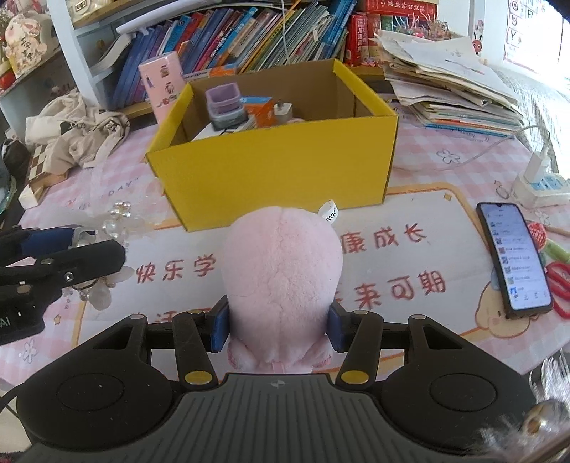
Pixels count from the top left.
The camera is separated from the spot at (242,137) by 22.1 centimetres.
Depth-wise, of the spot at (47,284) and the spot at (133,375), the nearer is the spot at (133,375).
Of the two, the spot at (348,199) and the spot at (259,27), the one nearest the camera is the spot at (348,199).
